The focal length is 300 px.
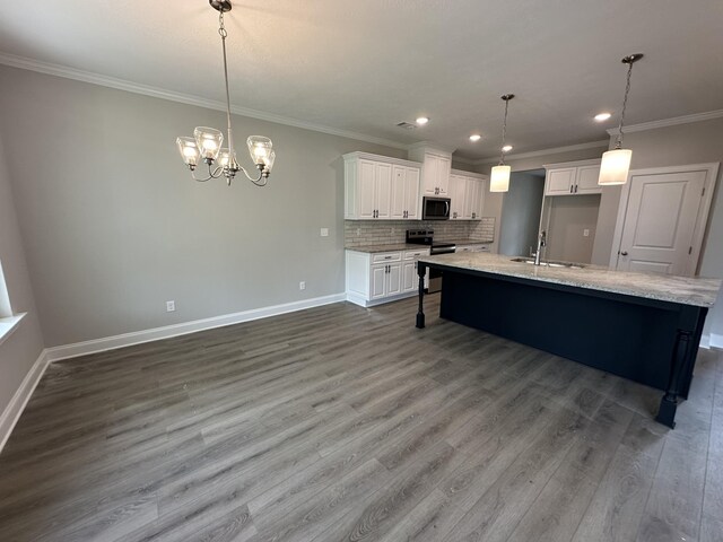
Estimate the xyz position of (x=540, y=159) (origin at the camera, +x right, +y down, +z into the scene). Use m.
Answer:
(3.43, -2.13, 5.69)

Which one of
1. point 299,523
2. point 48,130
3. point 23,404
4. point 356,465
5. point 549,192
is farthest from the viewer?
point 549,192

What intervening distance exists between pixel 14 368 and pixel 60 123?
2.16 m

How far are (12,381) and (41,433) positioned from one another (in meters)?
0.50

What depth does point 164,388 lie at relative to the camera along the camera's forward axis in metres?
2.52

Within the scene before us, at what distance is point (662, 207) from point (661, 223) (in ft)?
0.67

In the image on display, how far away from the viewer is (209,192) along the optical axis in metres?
3.55

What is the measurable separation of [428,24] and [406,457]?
2.83 metres

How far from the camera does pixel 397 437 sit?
78.5 inches

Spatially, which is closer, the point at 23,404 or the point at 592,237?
the point at 23,404

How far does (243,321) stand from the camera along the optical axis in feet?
13.3

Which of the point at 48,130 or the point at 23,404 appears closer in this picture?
the point at 23,404

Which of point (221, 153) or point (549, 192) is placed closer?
point (221, 153)

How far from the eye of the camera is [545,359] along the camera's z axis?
3.08 meters

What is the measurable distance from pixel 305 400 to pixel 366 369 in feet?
2.25

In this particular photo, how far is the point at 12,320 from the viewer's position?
225 cm

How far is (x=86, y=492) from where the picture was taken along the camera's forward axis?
1590 mm

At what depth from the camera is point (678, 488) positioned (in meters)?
1.63

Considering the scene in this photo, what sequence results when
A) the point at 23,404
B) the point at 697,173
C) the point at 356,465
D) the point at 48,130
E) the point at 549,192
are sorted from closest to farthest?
1. the point at 356,465
2. the point at 23,404
3. the point at 48,130
4. the point at 697,173
5. the point at 549,192

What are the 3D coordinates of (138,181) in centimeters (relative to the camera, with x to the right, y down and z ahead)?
(-235, -94, 312)

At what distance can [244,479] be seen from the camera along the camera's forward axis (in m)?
1.68

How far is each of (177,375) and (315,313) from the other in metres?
2.01

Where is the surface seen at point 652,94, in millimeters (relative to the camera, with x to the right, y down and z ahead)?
(2946, -1790, 3010)
